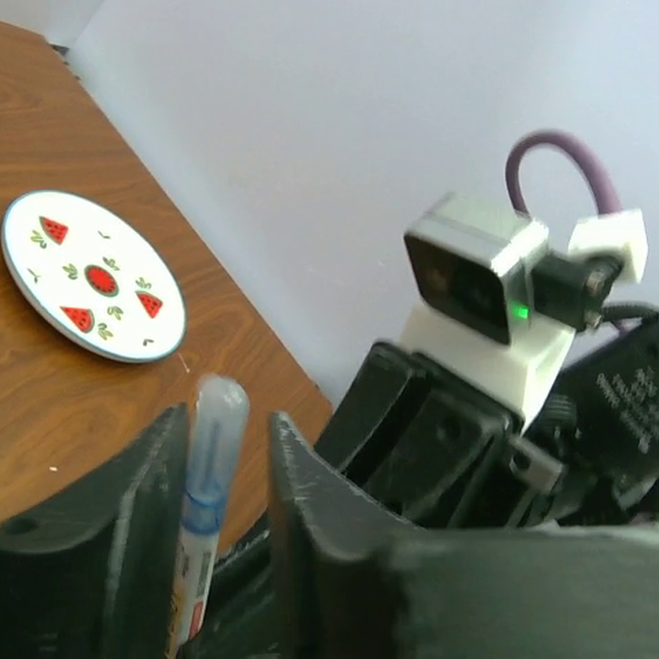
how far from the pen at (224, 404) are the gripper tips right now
20 millimeters
